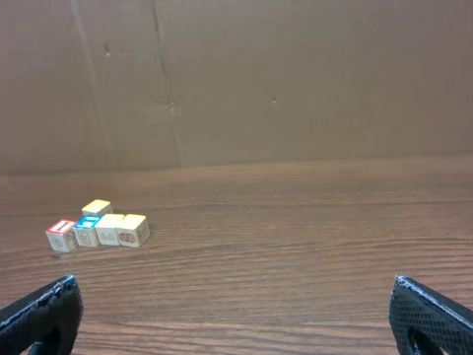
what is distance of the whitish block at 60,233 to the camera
approximately 41.3 centimetres
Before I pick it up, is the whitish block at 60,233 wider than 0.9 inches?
yes
